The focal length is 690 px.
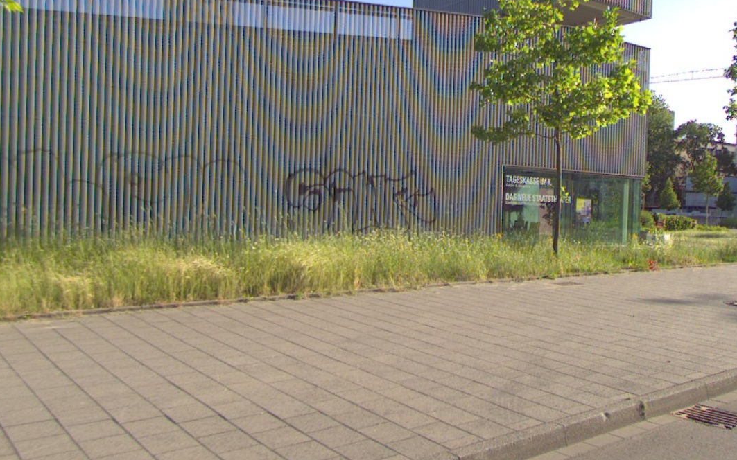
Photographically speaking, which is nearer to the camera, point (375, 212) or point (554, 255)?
point (554, 255)

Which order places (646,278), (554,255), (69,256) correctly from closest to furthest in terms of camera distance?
(69,256) → (646,278) → (554,255)

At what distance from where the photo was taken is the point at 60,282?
8341 mm

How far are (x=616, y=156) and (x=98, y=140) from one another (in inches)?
700

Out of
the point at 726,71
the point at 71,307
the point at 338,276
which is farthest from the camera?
the point at 726,71

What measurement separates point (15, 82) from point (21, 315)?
28.8ft

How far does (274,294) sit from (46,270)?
288 cm

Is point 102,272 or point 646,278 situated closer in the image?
point 102,272

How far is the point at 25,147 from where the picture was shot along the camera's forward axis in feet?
48.4

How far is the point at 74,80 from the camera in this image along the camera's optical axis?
15.2 meters

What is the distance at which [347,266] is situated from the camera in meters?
10.4

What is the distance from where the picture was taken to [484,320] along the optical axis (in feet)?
26.8

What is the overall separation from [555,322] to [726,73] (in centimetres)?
1850

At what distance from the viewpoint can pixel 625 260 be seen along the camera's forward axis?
16126mm

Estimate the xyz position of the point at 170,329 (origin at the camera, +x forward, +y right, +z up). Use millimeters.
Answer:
(7162, -2004, -975)

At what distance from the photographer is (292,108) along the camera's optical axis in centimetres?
1792

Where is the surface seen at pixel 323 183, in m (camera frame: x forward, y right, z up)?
(18.55, -1.19, 1.22)

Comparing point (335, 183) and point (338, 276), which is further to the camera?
point (335, 183)

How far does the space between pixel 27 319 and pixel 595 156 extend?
2073cm

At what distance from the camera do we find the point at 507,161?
22005 mm

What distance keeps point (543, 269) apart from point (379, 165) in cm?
740

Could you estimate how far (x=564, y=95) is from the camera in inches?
617

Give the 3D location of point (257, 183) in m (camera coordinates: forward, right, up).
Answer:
(17.51, -2.78, 1.14)
